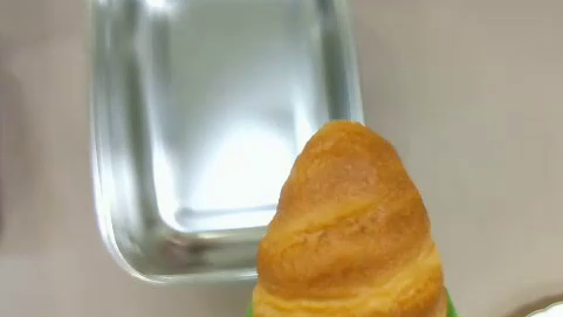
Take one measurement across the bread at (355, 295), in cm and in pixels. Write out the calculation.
Real size ≈ 5.1 cm
Endpoints: (253, 295), (445, 295)
Size in pixels = 445 - 253 = 192 px
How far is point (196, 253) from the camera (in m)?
0.223
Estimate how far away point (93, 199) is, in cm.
23.9
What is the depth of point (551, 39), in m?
0.244
